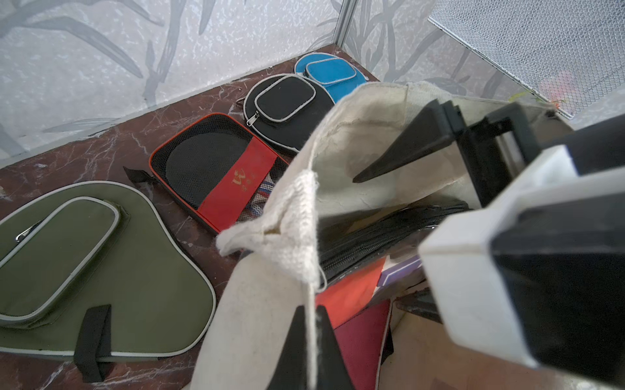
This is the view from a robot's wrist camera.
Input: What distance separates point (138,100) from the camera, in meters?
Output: around 0.427 m
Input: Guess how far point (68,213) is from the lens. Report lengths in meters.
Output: around 0.291 m
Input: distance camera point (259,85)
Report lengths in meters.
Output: around 0.479 m
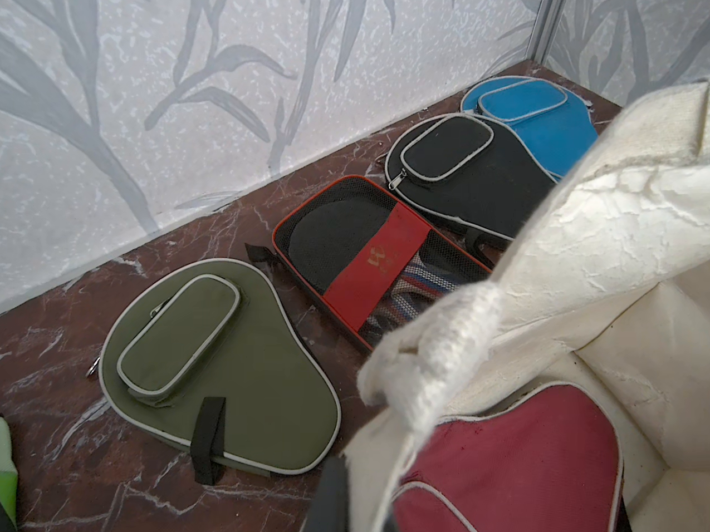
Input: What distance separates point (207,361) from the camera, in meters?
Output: around 0.407 m
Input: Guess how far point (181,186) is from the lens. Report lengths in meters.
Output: around 0.544 m
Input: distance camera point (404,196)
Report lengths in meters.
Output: around 0.521 m
